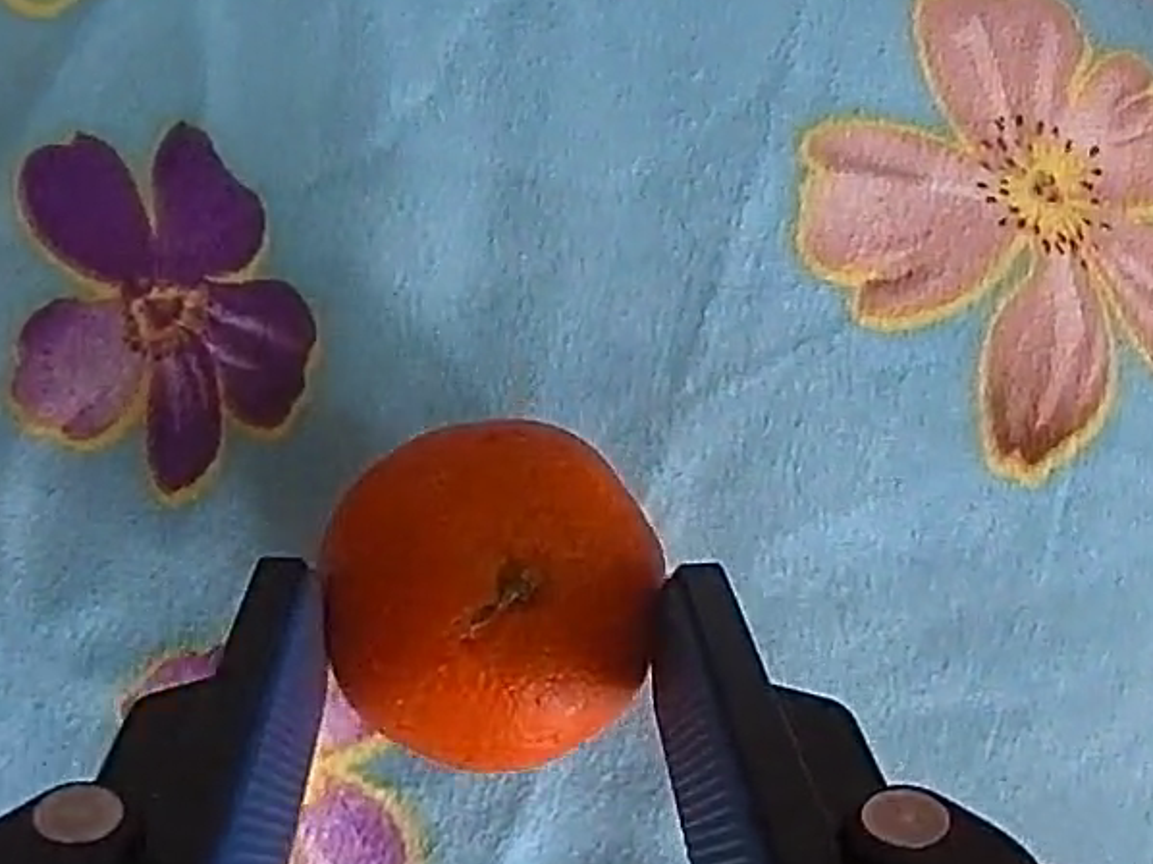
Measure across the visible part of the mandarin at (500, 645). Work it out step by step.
Actual size ≈ 4.0 cm
Edge pixels: (475, 422), (515, 769)
Size in pixels = √((515 − 475)² + (769 − 422)²) = 349 px
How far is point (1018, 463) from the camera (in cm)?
16.2
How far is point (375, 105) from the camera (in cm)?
16.8
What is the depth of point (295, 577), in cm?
11.6
